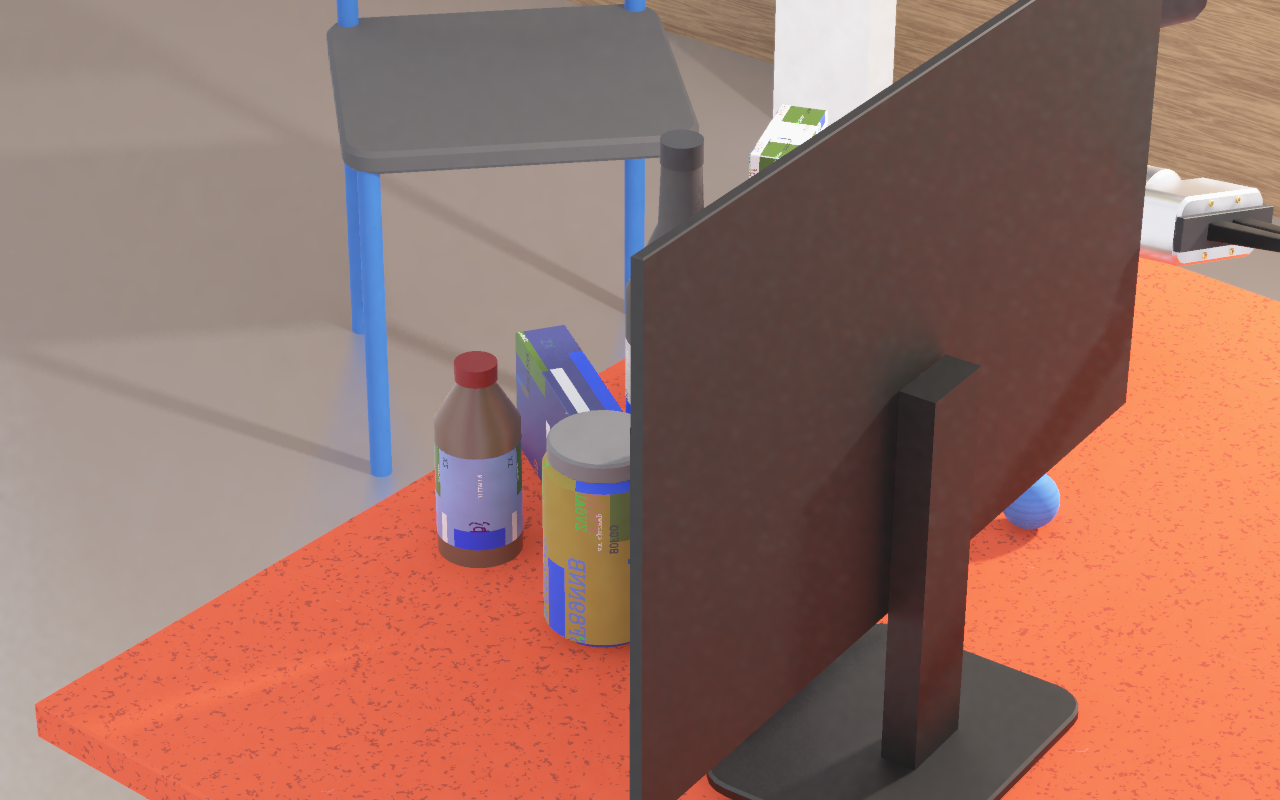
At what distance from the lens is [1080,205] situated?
2066 mm

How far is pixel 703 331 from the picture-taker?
5.587 ft

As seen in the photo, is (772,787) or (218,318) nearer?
(772,787)

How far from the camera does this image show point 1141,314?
258.8cm

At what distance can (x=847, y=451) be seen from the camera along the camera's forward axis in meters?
1.89

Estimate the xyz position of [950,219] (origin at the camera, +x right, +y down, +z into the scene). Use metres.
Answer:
(0.185, -0.107, 1.912)

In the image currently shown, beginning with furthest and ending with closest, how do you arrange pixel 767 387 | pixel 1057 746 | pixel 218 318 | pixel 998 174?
pixel 218 318 → pixel 1057 746 → pixel 998 174 → pixel 767 387

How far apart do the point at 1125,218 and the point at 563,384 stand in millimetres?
425

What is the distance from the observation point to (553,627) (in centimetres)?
218.4

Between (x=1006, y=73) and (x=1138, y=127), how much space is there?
0.717ft

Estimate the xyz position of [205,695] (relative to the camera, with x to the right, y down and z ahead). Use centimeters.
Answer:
(-28.8, 19.6, 212.9)

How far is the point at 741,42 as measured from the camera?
5.25 m

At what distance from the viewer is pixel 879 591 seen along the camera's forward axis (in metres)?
1.98

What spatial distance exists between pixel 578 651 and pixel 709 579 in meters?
0.40

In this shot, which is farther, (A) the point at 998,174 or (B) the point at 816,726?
(B) the point at 816,726

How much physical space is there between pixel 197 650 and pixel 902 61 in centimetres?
306.0

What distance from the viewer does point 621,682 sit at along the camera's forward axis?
7.031 feet

